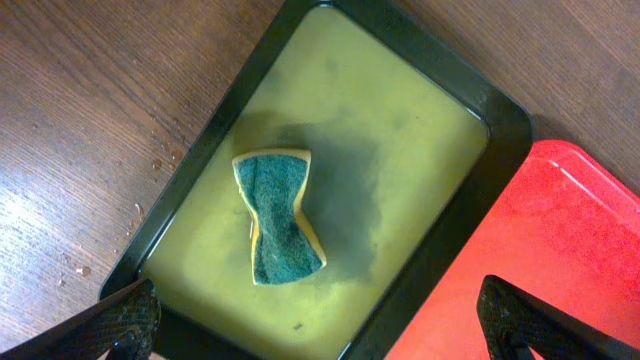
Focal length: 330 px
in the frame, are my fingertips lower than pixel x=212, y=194 Yes.
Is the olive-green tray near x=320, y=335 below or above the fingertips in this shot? The olive-green tray near x=320, y=335 appears below the fingertips in the shot.
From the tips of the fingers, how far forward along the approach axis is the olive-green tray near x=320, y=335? 4.3 inches more.
